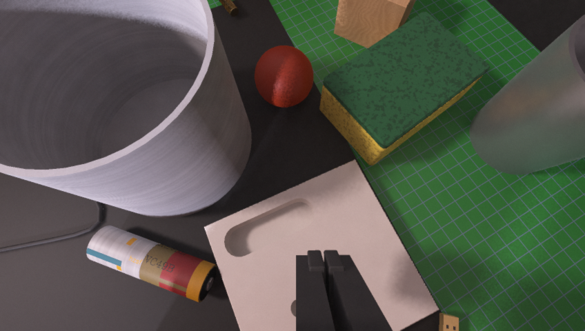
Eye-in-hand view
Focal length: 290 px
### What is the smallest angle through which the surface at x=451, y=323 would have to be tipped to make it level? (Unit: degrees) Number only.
0

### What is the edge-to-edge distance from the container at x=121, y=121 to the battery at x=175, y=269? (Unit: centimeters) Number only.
1

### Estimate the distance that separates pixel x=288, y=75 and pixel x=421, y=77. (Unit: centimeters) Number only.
8

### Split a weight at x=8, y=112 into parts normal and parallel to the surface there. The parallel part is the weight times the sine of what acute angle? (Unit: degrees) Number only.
90

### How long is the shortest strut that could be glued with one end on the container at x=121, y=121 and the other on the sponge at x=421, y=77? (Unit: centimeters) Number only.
5

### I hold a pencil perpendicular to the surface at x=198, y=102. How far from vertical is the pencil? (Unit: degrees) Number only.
90

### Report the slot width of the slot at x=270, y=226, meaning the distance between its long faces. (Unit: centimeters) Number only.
2

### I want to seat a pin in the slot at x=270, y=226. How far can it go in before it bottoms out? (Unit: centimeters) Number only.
1

